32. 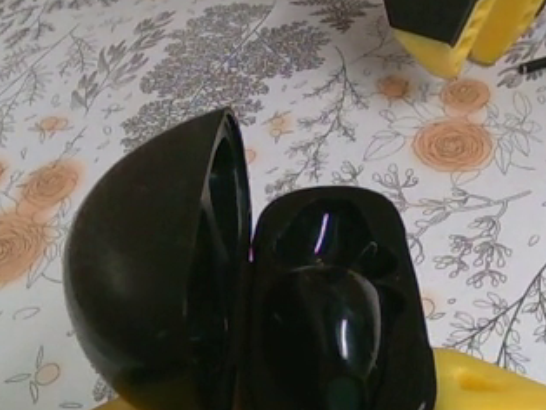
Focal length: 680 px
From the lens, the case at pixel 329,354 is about 2.5 inches away.
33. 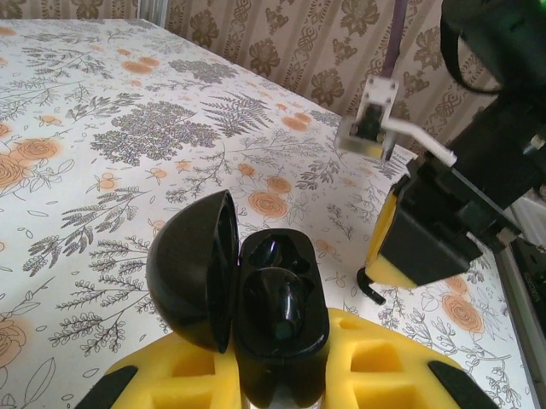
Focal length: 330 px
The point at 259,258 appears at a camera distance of 3.4 inches.
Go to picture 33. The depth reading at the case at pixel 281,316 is 2.4 inches.
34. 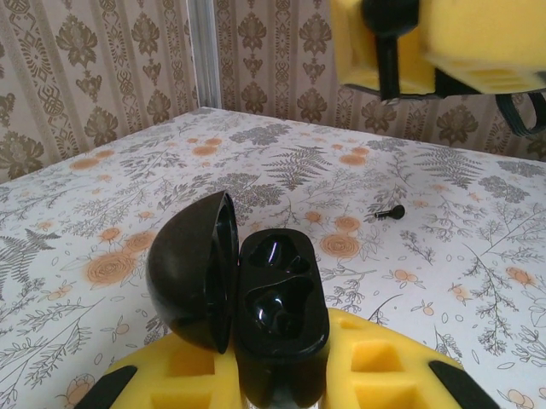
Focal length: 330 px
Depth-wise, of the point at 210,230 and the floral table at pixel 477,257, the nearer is the point at 210,230.
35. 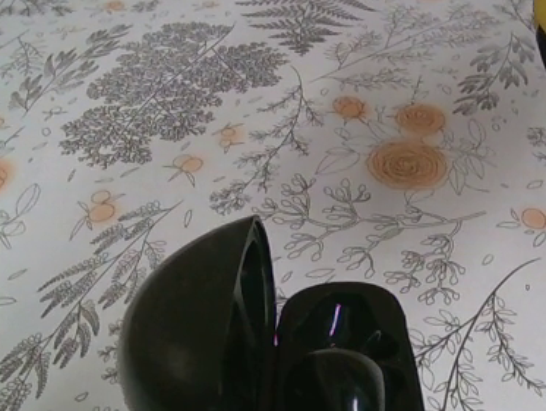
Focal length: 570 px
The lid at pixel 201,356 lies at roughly 2.4 inches from the camera.
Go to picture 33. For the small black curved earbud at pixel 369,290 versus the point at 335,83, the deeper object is the point at 335,83.
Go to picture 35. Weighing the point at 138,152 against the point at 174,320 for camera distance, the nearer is the point at 174,320.
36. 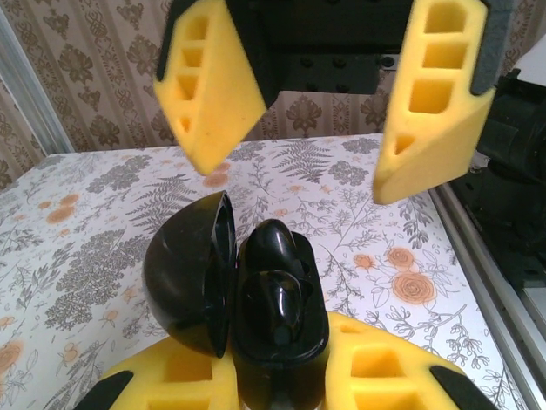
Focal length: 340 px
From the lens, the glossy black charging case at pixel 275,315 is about 2.4 inches away.
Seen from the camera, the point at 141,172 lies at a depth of 23.3 inches.
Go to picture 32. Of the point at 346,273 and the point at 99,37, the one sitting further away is the point at 99,37.
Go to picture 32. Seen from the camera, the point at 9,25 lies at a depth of 18.6 inches.
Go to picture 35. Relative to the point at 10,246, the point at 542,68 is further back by 3.5 inches.
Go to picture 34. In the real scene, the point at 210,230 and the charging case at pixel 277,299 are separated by 0.9 inches, point to point.
